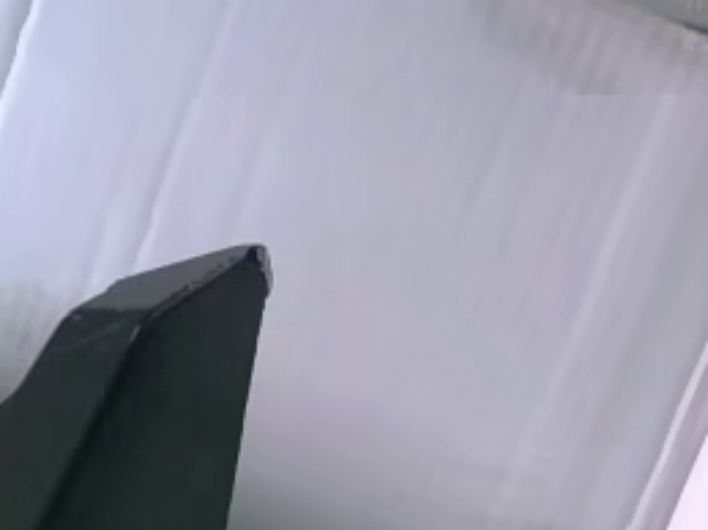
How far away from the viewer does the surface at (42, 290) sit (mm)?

242 mm

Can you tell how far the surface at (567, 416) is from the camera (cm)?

20.9 cm

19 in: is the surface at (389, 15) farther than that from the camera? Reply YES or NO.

NO

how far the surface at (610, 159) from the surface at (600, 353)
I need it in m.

0.038 m

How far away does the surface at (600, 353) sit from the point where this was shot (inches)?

8.1 in

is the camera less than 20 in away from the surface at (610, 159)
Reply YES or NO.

YES

